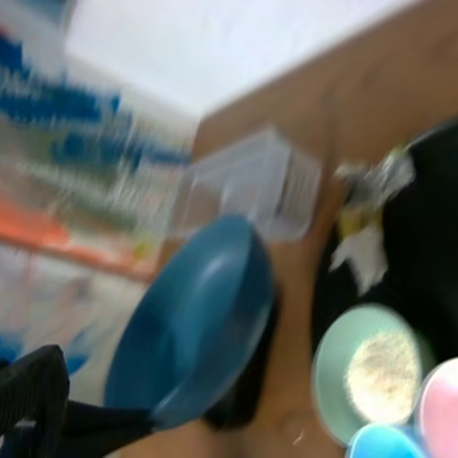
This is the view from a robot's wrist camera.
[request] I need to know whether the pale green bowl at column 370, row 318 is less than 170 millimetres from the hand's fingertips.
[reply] No.
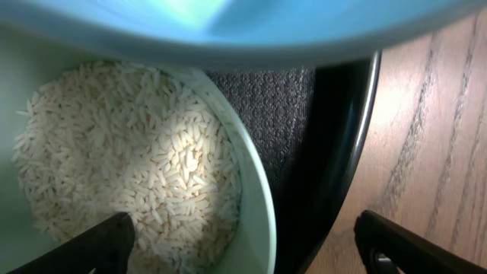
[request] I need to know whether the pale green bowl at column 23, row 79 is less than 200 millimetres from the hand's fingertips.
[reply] Yes.
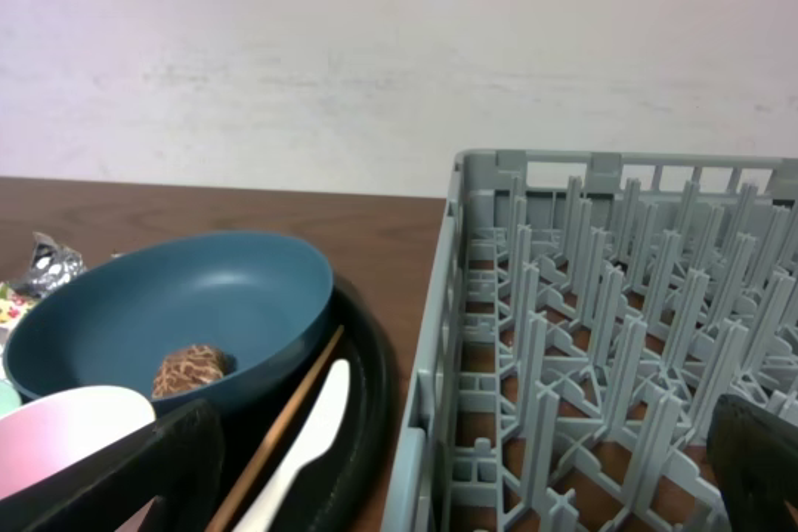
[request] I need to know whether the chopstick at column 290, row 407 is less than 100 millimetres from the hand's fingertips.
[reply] No.
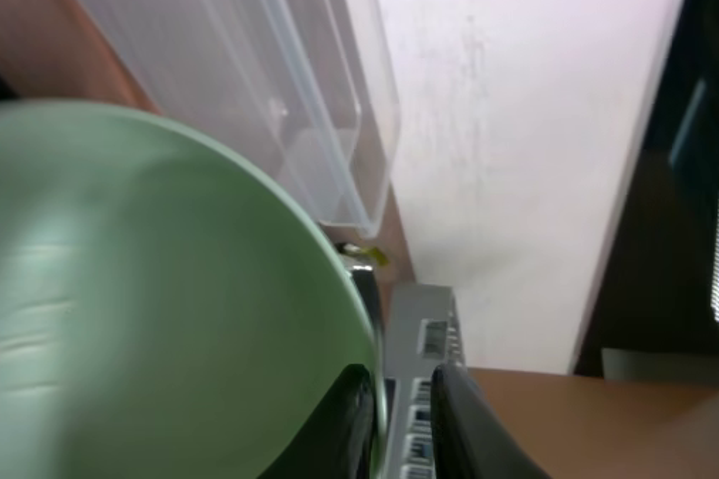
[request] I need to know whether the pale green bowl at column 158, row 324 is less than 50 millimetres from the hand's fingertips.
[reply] No.
